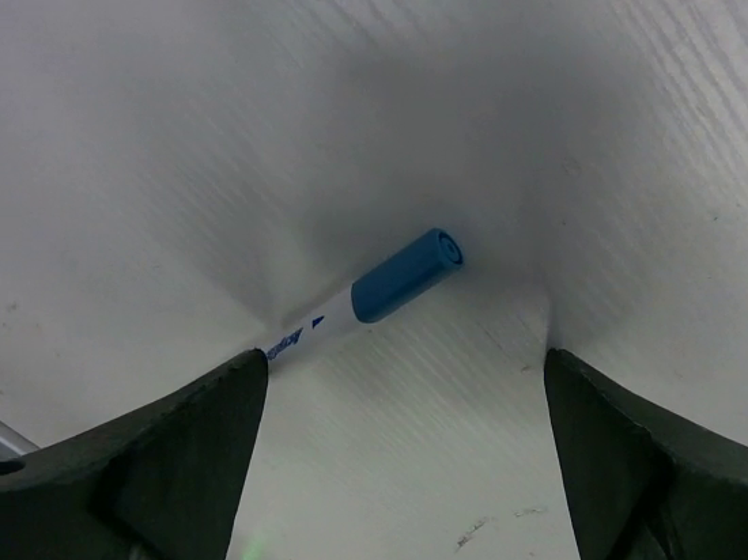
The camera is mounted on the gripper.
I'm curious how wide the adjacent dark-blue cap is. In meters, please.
0.012
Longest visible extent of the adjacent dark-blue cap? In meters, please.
0.032
